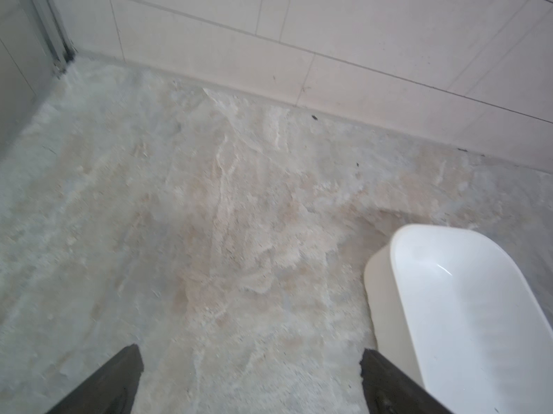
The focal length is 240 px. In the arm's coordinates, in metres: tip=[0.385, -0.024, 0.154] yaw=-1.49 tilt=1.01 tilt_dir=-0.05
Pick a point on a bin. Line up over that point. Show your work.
Bin: at (381, 308)
Where the gripper would land: (224, 353)
Offset right in the image ~ 0.162 m
Offset up in the image ~ 0.039 m
Image right, in the arm's axes = (cos(yaw), sin(yaw)) = (cos(-1.49), sin(-1.49)) = (0.081, -0.997)
Image up, in the arm's axes = (-sin(yaw), cos(yaw)) = (0.997, 0.081)
Move = offset right * image right + offset up * image up = 0.162 * (0.081, -0.997) + 0.039 * (0.997, 0.081) = (0.052, -0.158) m
Goal = tip + move = (0.385, -0.024) + (0.052, -0.158) = (0.437, -0.182) m
Length of the move = sqrt(0.052**2 + (-0.158)**2) = 0.166 m
Lined up before moving (within 0.02 m)? 0.166 >= 0.02, so no
